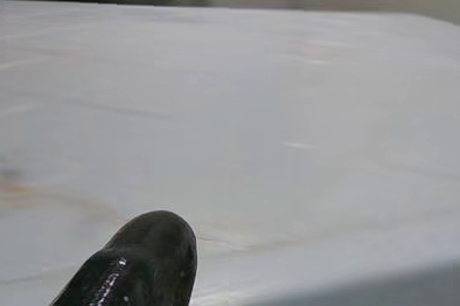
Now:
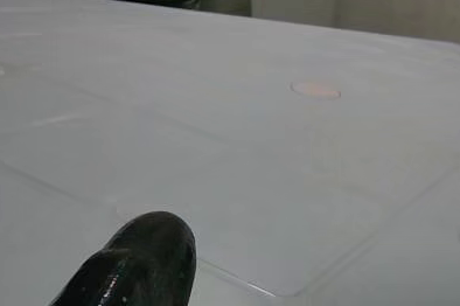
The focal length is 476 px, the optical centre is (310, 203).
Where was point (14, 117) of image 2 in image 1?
[92, 88]
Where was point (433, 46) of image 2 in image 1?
[393, 18]
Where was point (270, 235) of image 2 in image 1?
[327, 136]
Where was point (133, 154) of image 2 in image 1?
[200, 102]
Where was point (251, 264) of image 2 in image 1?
[323, 150]
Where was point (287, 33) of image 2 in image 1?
[266, 19]
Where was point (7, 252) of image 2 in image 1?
[156, 156]
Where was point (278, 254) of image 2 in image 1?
[339, 144]
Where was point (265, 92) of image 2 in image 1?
[273, 59]
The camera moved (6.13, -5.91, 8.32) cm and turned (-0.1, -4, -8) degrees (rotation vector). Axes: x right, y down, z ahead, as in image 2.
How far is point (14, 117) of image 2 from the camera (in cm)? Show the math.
Match in image 1: (92, 88)
Lens distortion: too large to triangulate
Depth ~ 31.4 cm
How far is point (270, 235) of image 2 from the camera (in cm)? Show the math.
Match in image 1: (327, 136)
Lens distortion: small
Without the rotation = (327, 136) rotated by (0.1, 4, 8) degrees = (370, 140)
Shift in x = 370 - 270 = 100 px
Pixels from centre = 370 - 310 = 60 px
Depth = (focal length * move right - pixels from centre * move ahead) / shift = (476 * 6.13 - 60 * 8.32) / 100 = (2917.88 - 499.2) / 100 = 2418.68 / 100 = 24.2 cm
